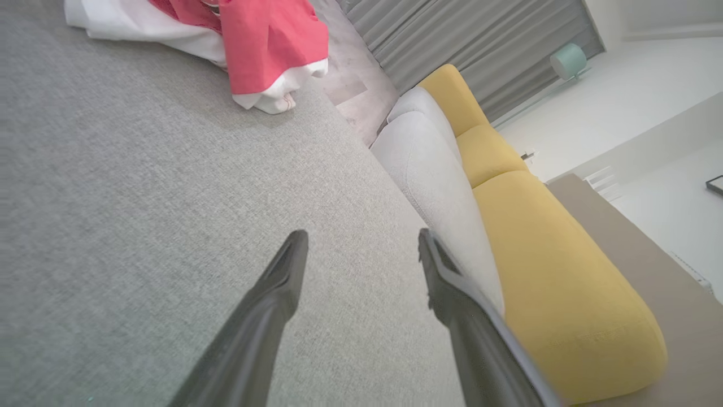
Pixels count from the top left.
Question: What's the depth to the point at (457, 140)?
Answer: 2.627 meters

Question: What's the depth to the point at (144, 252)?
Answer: 0.129 meters

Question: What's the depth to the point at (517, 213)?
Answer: 1.243 meters

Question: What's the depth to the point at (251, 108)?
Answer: 0.235 meters

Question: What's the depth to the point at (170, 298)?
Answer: 0.129 meters

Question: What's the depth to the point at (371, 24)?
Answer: 3.242 meters

